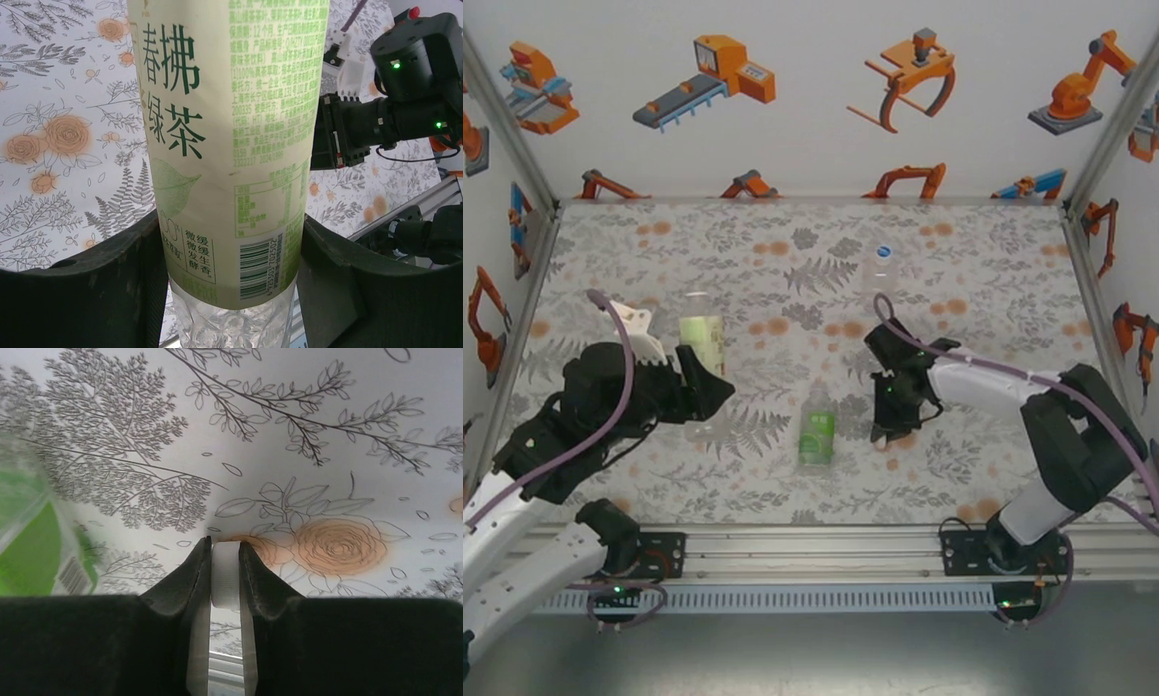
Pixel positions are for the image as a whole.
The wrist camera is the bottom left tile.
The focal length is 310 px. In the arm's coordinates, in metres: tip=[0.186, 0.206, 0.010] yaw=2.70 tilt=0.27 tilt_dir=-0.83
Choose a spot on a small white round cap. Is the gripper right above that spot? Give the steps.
Small white round cap: at (226, 586)
Where the gripper would land: (226, 545)
Offset right in the picture: about 0.004 m
Offset up in the picture: about -0.007 m
Picture right, in the arm's axes = (cos(yaw), sin(yaw)) = (cos(2.70), sin(2.70)) = (-0.904, 0.427)
Picture up, in the arm's axes = (-sin(yaw), cos(yaw)) = (-0.427, -0.904)
Move = offset right * picture right + offset up * picture up = 0.004 * (-0.904, 0.427) + (-0.007) * (-0.427, -0.904) = (-0.001, 0.008) m
New position = tip + move = (0.186, 0.206) + (-0.001, 0.008) = (0.185, 0.214) m
Length of the move = sqrt((-0.001)^2 + 0.008^2) = 0.008 m
Lined up (within 0.02 m)? 0.008 < 0.02, so yes
